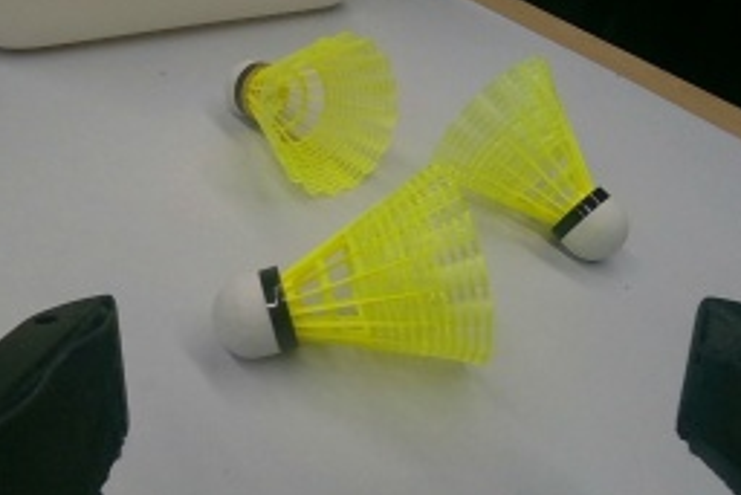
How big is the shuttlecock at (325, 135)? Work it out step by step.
Actual size ≈ 6.1 cm
Endpoints: (299, 49), (342, 190)
Size in pixels = √((342 - 299)² + (190 - 49)²) = 147 px
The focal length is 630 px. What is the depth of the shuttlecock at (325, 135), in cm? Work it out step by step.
Distance from the camera = focal length · actual size / size in pixels = 630 · 6.1 / 147 = 26.1 cm
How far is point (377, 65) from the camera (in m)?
0.263
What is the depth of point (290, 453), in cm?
18.0
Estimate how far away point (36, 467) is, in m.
0.069
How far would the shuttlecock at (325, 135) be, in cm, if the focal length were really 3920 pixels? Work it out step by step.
Distance from the camera = focal length · actual size / size in pixels = 3920 · 6.1 / 147 = 162.7 cm
